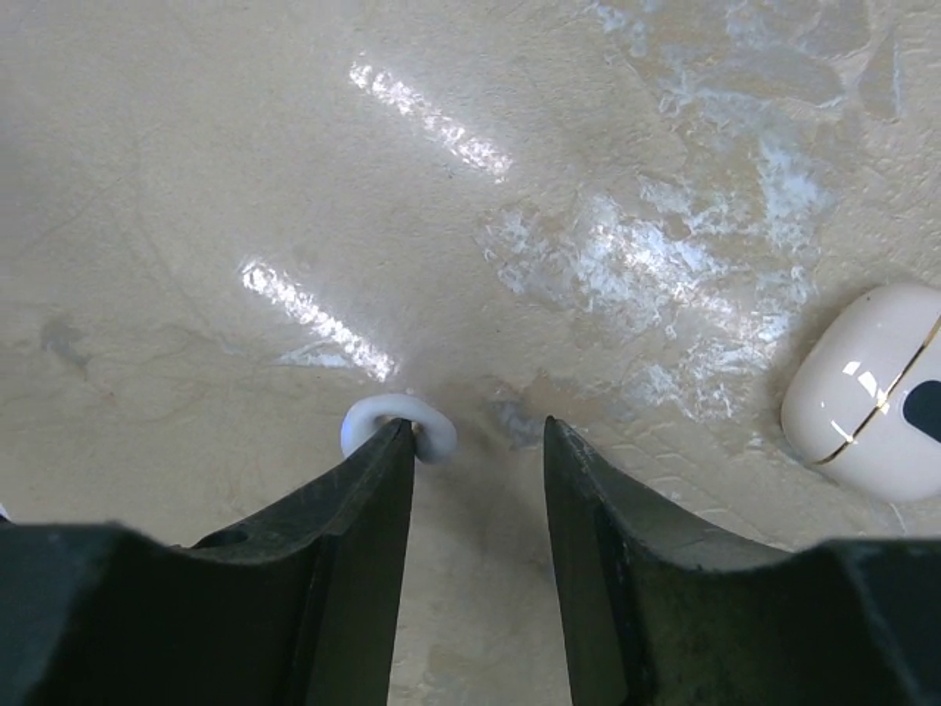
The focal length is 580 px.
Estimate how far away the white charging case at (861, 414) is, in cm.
15.0
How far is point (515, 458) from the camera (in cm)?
17.9
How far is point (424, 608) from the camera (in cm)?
18.8
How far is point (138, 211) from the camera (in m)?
0.191
